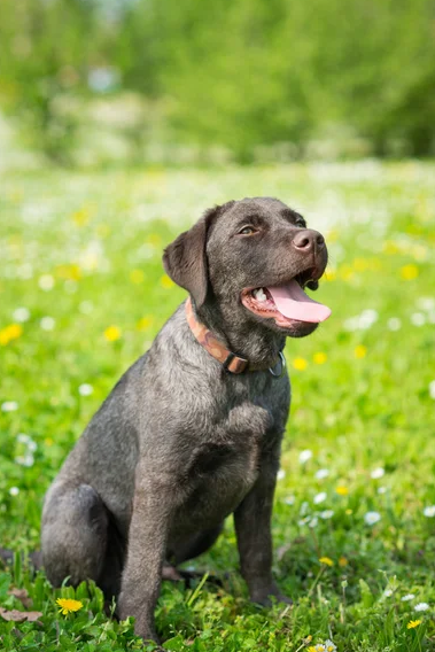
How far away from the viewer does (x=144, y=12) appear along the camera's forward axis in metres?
37.0

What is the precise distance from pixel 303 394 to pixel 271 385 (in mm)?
2381

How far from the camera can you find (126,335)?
6.79 metres

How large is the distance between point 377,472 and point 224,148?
27.9m

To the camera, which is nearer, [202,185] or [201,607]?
[201,607]

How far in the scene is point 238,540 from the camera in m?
3.60

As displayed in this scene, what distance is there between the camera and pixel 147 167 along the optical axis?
26679 mm

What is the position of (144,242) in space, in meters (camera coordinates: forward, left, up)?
(10.25, 1.00, 1.13)

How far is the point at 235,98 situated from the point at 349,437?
26.9 meters

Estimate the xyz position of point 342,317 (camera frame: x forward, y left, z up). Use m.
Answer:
(7.15, -1.19, 0.08)

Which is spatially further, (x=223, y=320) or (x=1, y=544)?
(x=1, y=544)

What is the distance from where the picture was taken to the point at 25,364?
6299mm

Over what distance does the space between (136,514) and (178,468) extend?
0.29 meters

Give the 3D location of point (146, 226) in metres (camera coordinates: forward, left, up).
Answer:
(11.37, 1.07, 1.50)

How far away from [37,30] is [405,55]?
15371 mm

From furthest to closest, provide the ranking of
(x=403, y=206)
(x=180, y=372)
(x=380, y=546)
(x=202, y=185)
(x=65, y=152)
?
(x=65, y=152)
(x=202, y=185)
(x=403, y=206)
(x=380, y=546)
(x=180, y=372)

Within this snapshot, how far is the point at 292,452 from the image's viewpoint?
498cm

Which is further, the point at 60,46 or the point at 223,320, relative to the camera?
the point at 60,46

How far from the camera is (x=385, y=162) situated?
26.0 meters

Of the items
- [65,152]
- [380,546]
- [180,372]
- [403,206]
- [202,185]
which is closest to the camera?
[180,372]

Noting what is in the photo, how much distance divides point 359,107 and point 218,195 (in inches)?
646

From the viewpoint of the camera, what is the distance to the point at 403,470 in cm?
472

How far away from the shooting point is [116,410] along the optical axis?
141 inches
